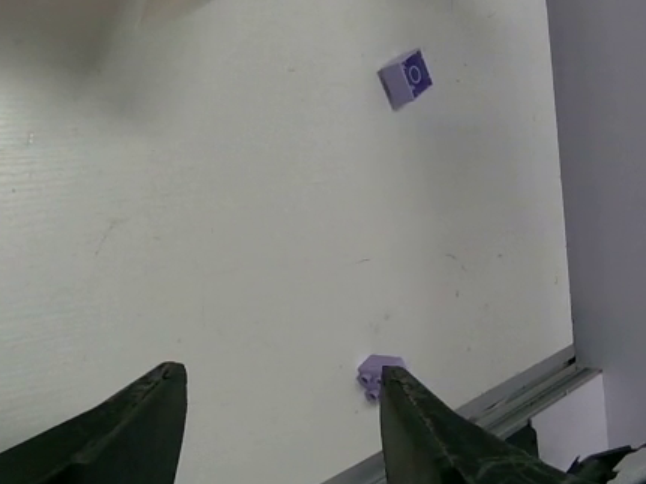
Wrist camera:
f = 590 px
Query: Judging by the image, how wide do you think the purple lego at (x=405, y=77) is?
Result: The width across the purple lego at (x=405, y=77) works out to 1.5 inches.
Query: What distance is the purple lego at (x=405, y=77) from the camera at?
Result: Along the camera's viewing axis, the purple lego at (x=405, y=77) is 18.0 inches out.
